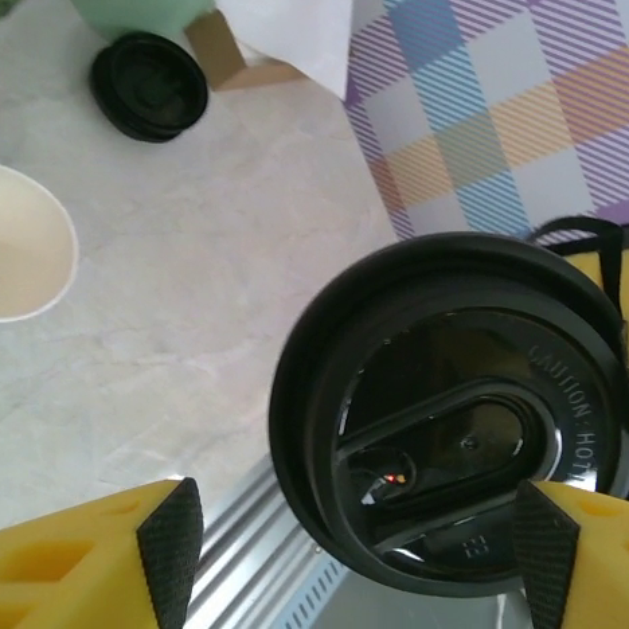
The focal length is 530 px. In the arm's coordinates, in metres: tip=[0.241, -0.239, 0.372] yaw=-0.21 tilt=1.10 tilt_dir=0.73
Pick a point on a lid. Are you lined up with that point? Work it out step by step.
Lid: at (463, 414)
Where the gripper would land if lowered vertically: left of the image
Error right in the image ≈ 0.035 m
Error up in the image ≈ 0.020 m
Image right, in the arm's axes = (cos(yaw), sin(yaw)) = (cos(-0.21), sin(-0.21)) = (0.978, -0.208)
Image up, in the arm's axes = (-sin(yaw), cos(yaw)) = (0.208, 0.978)
Move = error right · image right + error up · image up = 0.035 · (0.978, -0.208) + 0.020 · (0.208, 0.978) = (0.038, 0.012) m
New position = tip + move = (0.241, -0.239) + (0.038, 0.012) = (0.279, -0.227) m
Length of the move = √(0.038² + 0.012²) = 0.040 m
Lined up (within 0.02 m)? 0.040 ≥ 0.02, so no
